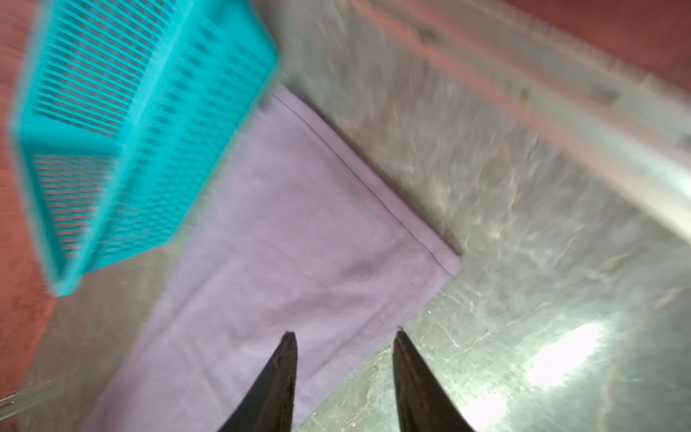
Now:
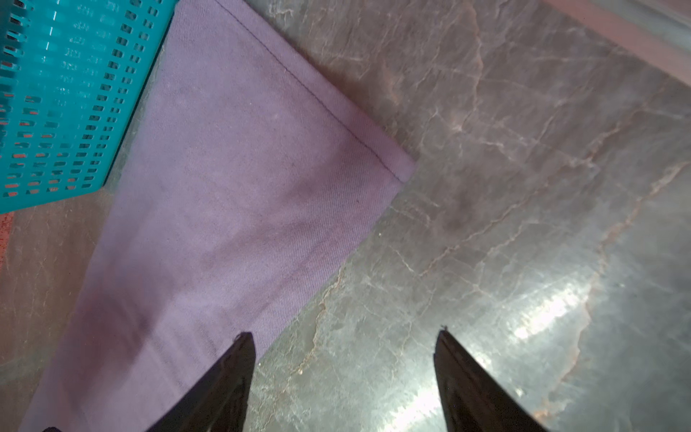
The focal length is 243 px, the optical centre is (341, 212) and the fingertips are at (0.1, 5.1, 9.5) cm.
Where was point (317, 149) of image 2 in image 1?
[376, 238]
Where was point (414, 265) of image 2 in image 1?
[460, 341]
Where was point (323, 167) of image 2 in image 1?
[382, 254]
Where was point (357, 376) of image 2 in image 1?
out of view
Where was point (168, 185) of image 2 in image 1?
[237, 247]
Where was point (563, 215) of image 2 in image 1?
[585, 316]
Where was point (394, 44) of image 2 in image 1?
[443, 163]
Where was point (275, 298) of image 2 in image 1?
[334, 357]
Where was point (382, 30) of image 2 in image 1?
[433, 151]
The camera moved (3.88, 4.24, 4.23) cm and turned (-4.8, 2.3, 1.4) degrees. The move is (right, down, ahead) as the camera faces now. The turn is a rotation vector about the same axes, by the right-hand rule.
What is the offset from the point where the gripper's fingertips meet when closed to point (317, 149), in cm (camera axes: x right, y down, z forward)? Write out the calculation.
In image 1: (376, 238)
Lens distortion: small, but non-square pixels can throw off triangulation
Depth by eye ≈ 17.1 cm
Right of the camera ≈ -1.7 cm
Down from the camera ≈ -4.1 cm
Offset = (right, down, depth) - fingertips = (-1.7, -4.1, 17.1) - (0.1, 5.1, 9.5) = (-1.8, -9.2, 7.6) cm
Between the fingers? no
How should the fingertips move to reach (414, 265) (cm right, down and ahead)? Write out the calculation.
In image 1: (460, 341)
Lens distortion: small, but non-square pixels can throw off triangulation
Depth by eye ≈ 15.0 cm
Right of the camera ≈ 4.6 cm
Down from the camera ≈ 3.0 cm
Offset = (right, down, depth) - fingertips = (4.6, 3.0, 15.0) - (0.1, 5.1, 9.5) = (4.5, -2.1, 5.5) cm
Between the fingers? no
